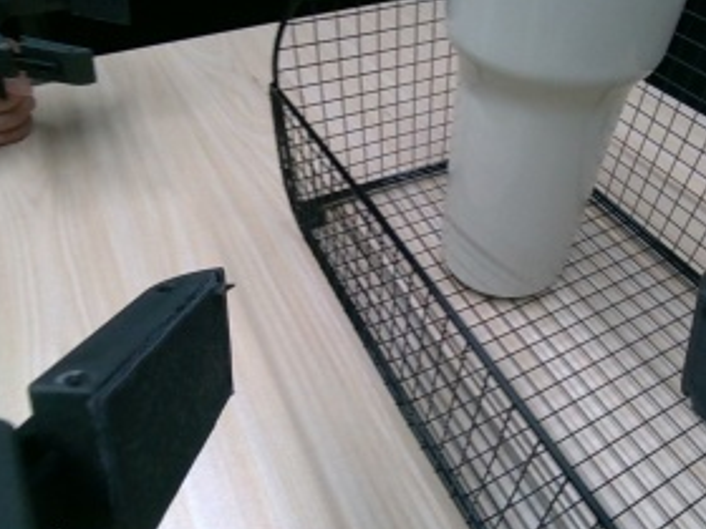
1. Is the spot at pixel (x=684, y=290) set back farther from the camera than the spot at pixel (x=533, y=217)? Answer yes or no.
yes
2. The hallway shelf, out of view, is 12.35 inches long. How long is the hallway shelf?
The hallway shelf is 12.35 inches long.
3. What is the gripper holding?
The gripper isn't holding anything.
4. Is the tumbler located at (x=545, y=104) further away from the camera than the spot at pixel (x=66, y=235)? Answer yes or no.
no
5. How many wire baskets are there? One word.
One
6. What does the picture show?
A white tumbler-like container stands in a black wire basket on a light wooden table, with dark gripper fingers at the edges.
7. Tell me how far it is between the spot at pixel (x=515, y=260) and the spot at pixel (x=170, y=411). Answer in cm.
24.5 cm
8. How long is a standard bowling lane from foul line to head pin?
60 feet, about 18.3 metres
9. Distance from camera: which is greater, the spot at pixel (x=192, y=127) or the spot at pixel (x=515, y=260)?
the spot at pixel (x=192, y=127)
